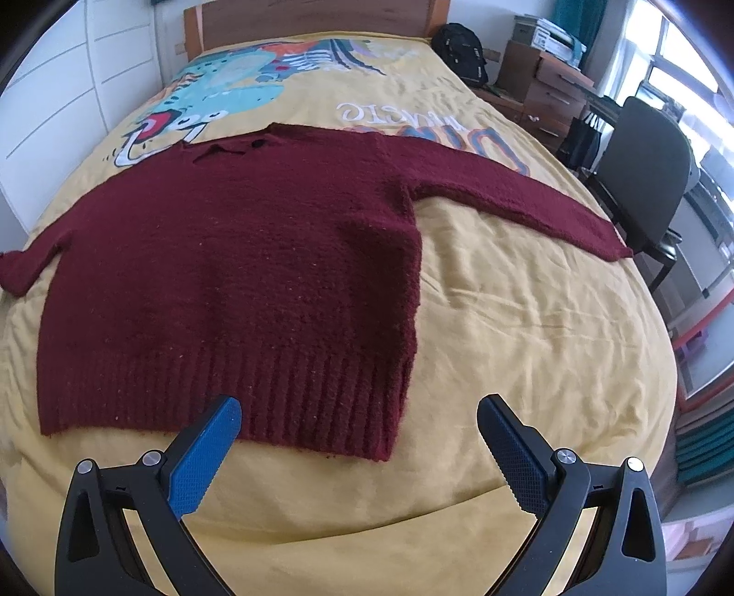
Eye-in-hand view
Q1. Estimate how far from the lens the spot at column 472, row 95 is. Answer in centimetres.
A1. It's roughly 78.4 centimetres from the lens.

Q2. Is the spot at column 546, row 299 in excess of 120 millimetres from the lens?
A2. yes

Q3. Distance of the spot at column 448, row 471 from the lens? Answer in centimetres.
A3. The spot at column 448, row 471 sits about 18.4 centimetres away.

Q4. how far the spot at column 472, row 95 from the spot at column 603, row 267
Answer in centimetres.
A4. Just about 90.7 centimetres.

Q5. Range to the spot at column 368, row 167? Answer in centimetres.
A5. 32.3 centimetres or so.

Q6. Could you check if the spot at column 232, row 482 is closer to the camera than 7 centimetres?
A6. no

